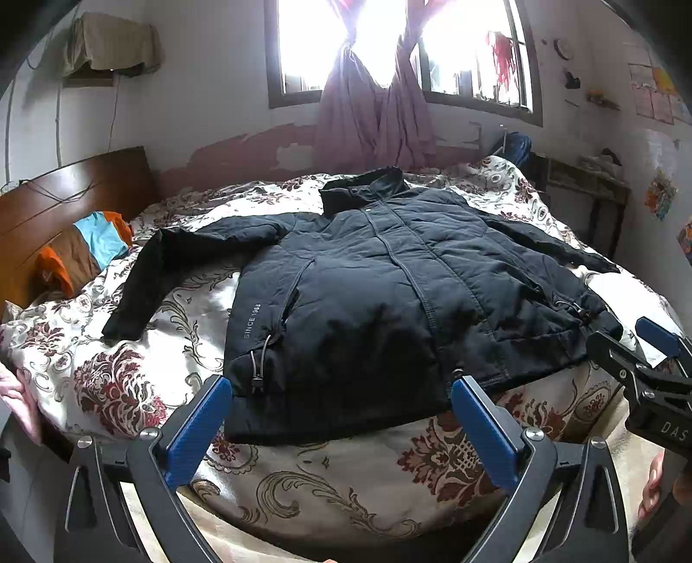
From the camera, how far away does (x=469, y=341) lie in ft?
0.71

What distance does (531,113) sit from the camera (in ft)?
3.70

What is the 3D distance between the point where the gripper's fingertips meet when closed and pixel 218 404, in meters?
0.06

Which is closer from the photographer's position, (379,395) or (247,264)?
(379,395)

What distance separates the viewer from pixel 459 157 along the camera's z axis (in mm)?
1366

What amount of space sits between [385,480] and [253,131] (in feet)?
5.54

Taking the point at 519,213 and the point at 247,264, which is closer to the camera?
the point at 247,264

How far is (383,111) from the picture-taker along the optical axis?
1197 millimetres

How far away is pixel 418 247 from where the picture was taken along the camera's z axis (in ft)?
1.25

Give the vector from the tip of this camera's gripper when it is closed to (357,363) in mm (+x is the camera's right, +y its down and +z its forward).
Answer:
(15, 19, 93)

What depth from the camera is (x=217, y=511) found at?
206 mm

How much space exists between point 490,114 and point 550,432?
180.4 cm

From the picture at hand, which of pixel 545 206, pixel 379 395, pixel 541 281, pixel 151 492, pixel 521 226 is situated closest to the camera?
pixel 151 492

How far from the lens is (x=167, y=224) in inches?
43.38

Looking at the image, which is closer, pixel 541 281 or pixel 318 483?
pixel 318 483

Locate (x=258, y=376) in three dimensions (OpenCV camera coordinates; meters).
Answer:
(-0.076, 0.070, 0.232)

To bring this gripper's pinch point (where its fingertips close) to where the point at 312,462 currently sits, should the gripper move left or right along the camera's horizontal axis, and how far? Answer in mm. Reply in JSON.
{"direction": "left", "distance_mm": 30}

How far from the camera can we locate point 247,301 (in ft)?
1.08

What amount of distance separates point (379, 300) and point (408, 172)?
1321mm

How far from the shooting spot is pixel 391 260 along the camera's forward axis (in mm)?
360

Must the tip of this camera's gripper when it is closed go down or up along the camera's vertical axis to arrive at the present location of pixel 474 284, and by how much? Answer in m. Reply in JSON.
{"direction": "up", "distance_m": 0.052}

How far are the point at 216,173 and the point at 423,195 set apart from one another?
137.2cm

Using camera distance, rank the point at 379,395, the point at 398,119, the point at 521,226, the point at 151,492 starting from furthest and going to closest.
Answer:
the point at 398,119
the point at 521,226
the point at 379,395
the point at 151,492

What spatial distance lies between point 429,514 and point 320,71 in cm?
185.8

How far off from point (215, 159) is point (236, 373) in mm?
1618

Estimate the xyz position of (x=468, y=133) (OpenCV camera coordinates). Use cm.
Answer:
(78.6, -103.5, 127.3)

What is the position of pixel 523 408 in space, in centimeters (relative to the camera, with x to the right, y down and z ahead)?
(18.4, 10.8, 20.6)
